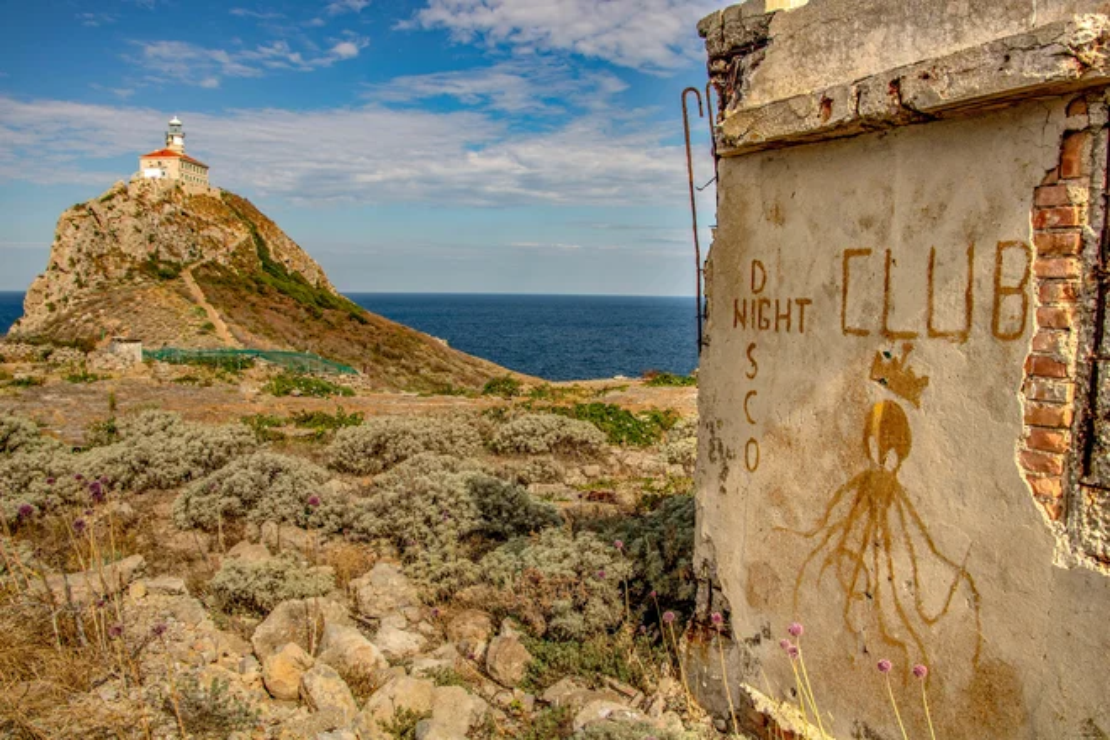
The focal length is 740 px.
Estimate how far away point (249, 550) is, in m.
6.346
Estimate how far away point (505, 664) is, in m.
4.898
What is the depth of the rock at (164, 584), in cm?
571.9
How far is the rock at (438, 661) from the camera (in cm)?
491.8
